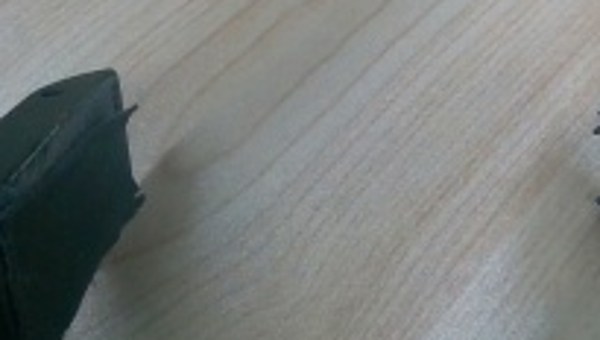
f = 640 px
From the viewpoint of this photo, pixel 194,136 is 112 mm away.
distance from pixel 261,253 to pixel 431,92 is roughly 42 mm
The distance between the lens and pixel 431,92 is 113 mm.
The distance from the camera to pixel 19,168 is 71 mm.
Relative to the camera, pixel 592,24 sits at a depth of 117 mm.
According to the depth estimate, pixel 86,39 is 120 mm from the camera.
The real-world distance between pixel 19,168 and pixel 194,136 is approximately 43 mm.
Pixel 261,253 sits 105 mm from the camera.
